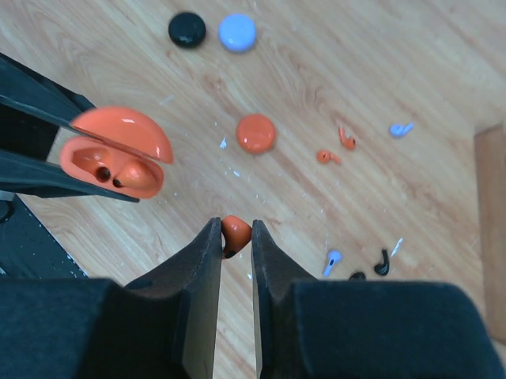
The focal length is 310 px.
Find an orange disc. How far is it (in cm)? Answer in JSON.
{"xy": [255, 132], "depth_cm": 37.6}
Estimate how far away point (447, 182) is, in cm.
40.1
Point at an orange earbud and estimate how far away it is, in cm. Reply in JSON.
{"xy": [349, 141], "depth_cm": 39.1}
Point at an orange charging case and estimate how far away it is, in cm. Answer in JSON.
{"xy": [109, 159], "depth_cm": 14.6}
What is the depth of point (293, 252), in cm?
37.5
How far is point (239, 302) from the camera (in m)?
0.36
